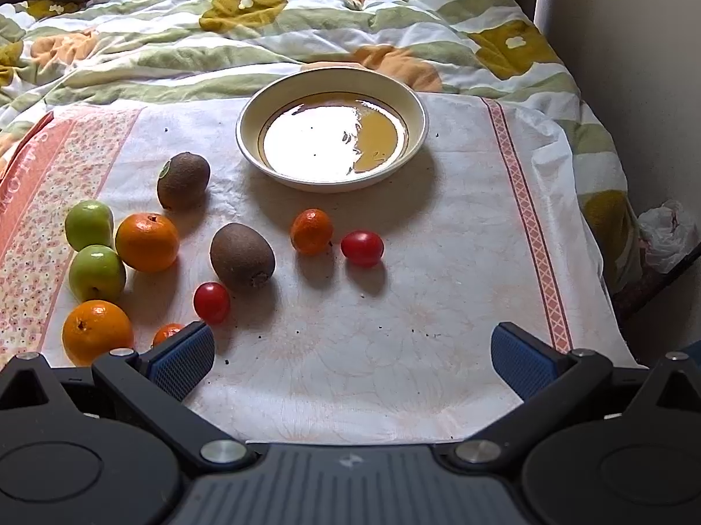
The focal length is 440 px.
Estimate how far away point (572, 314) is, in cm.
32.0
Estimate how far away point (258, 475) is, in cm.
5.2
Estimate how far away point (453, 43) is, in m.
0.865
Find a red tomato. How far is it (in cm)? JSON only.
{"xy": [364, 247], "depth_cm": 34.8}
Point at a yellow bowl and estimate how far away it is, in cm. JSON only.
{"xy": [364, 82], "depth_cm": 49.3}
